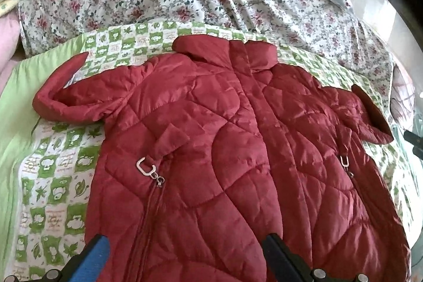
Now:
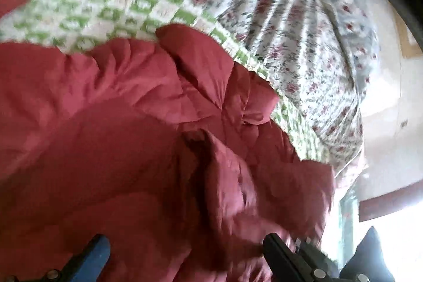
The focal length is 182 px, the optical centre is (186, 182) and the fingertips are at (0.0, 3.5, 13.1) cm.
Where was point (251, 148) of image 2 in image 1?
[268, 84]
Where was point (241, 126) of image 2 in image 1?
[253, 73]
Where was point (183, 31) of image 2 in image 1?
[183, 39]
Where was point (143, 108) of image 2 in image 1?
[172, 74]
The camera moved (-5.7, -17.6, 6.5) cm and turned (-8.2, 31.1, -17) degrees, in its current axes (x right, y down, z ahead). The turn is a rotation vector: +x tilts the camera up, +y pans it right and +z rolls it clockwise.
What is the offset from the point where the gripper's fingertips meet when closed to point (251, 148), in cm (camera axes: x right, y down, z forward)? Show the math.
Same point in image 1: (268, 84)
Lens distortion: too large to triangulate
Estimated depth ≈ 29.5 cm
Right of the camera ≈ 11.1 cm
Down from the camera ≈ -5.8 cm
Offset = (right, down, depth) - fingertips = (11.1, -5.8, 29.5) - (0.0, 3.5, 13.1) = (11.1, -9.3, 16.4) cm
Between the fingers? no
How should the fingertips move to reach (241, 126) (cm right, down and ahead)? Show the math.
Same point in image 1: (253, 73)
Lens distortion: too large to triangulate
Estimated depth ≈ 29.3 cm
Right of the camera ≈ 9.6 cm
Down from the camera ≈ -9.7 cm
Offset = (right, down, depth) - fingertips = (9.6, -9.7, 29.3) - (0.0, 3.5, 13.1) = (9.6, -13.2, 16.2) cm
Between the fingers? no
